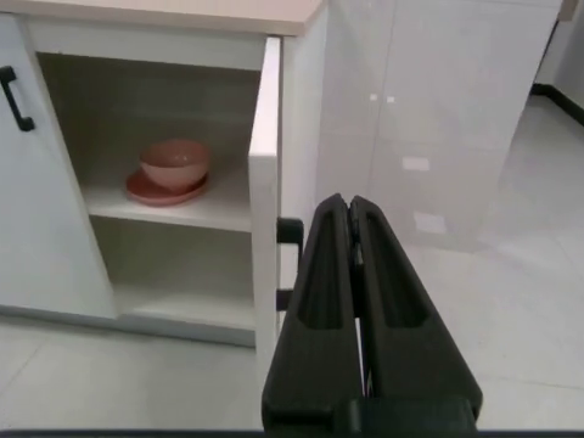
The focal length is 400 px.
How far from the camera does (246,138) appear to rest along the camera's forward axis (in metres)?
0.977

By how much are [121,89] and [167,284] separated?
1.745ft

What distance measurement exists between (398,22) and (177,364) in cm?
100.0

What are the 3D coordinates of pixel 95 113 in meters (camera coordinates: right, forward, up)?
(-0.530, 1.108, 0.286)

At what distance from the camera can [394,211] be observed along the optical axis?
1329 millimetres

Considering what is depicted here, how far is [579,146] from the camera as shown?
1.803m

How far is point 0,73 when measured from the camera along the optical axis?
1.958 ft

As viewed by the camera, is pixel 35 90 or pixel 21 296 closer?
pixel 35 90

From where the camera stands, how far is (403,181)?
4.134 ft

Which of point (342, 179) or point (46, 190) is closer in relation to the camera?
point (46, 190)

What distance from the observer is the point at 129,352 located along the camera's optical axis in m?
0.973

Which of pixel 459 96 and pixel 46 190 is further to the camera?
pixel 459 96

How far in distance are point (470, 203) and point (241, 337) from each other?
846 millimetres

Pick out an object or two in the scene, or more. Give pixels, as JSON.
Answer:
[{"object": "bowl", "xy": [174, 161]}]

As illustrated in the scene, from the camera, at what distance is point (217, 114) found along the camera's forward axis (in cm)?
107.8

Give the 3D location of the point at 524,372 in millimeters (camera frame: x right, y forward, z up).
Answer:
(577, 926, -381)

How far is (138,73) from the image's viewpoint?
3.406 ft

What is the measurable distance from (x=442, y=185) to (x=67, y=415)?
1160 mm
